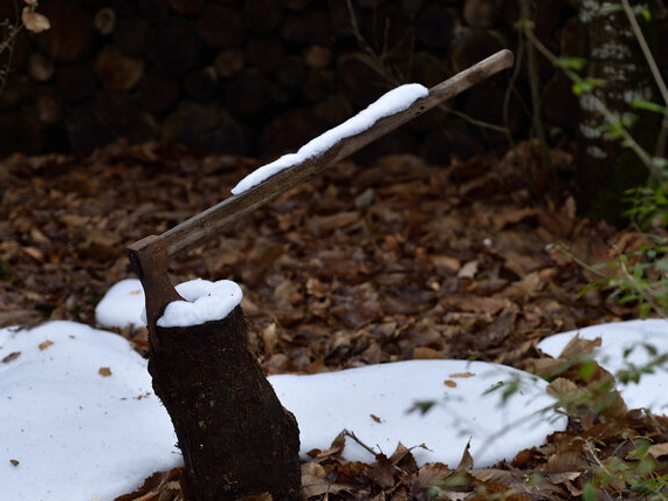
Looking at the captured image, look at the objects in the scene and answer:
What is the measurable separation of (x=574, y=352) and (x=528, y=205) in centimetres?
171

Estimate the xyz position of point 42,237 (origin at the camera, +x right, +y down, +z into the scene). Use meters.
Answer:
(-1.64, -0.08, 4.92)

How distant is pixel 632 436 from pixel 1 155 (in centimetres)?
544

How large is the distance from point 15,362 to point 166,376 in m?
1.18

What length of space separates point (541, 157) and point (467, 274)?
1.19 meters

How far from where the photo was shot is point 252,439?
7.30ft

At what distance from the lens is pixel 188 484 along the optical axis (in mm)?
2342

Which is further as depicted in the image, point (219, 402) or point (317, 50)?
point (317, 50)

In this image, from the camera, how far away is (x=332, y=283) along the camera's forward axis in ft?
13.3

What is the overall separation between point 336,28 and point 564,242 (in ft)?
7.31

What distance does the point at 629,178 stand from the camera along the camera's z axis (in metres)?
4.18

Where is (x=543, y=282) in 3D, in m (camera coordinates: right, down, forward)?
(0.94, 0.14, 3.80)

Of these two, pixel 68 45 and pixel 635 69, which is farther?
pixel 68 45

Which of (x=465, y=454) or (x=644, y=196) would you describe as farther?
(x=644, y=196)

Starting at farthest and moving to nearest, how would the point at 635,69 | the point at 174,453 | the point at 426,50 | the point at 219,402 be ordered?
1. the point at 426,50
2. the point at 635,69
3. the point at 174,453
4. the point at 219,402

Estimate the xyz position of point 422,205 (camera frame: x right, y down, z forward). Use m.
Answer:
(0.50, -0.25, 4.79)

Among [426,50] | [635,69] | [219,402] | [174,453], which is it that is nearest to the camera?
[219,402]

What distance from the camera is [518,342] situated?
11.0ft

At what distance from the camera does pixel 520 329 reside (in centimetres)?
345

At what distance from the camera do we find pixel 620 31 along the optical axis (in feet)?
13.4

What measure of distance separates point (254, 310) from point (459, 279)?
0.96 m

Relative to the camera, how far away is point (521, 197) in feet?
15.2

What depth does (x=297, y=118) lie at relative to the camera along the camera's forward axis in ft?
19.0
